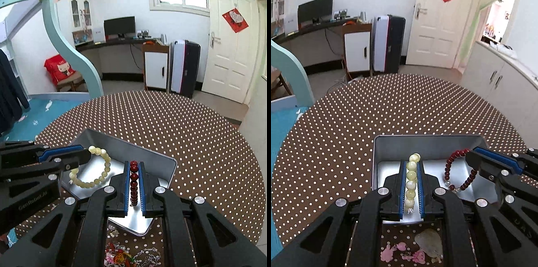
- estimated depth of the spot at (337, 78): 159 cm
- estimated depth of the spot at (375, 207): 7 cm
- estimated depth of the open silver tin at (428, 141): 17 cm
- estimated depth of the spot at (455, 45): 177 cm
